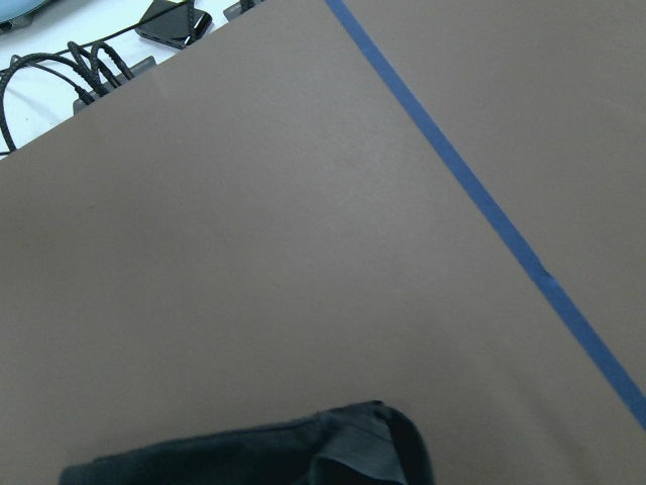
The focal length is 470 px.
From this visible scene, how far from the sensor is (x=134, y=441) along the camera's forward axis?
0.261 m

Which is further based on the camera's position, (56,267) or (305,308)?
(56,267)

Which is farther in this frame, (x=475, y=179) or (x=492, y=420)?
(x=475, y=179)

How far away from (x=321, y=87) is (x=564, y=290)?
19.4 centimetres

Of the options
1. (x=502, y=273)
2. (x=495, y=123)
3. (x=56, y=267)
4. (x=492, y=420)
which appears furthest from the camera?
(x=56, y=267)

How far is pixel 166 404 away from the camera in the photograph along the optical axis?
10.40 inches

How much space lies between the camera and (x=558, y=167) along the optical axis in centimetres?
26.7

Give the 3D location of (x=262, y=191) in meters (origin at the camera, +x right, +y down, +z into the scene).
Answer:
(-0.039, -0.032, 0.297)

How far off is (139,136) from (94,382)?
0.543 feet

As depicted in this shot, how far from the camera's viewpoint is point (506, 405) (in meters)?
0.234

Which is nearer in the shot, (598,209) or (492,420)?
(492,420)

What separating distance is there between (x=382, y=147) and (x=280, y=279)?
0.104m

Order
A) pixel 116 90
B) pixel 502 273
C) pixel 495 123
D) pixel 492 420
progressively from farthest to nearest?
pixel 116 90
pixel 495 123
pixel 502 273
pixel 492 420

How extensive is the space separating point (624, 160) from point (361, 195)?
0.148 m

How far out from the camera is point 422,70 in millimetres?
304

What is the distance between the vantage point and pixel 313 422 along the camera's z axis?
23.8cm

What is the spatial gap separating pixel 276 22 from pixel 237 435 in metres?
0.276

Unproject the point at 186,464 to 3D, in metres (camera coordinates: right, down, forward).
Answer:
(-0.072, 0.117, 0.244)

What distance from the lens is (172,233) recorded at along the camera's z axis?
0.299m

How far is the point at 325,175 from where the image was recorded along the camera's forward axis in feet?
0.960

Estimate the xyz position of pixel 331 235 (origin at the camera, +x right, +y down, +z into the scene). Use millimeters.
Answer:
(4, -3, 279)

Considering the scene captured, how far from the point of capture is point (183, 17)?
0.477m
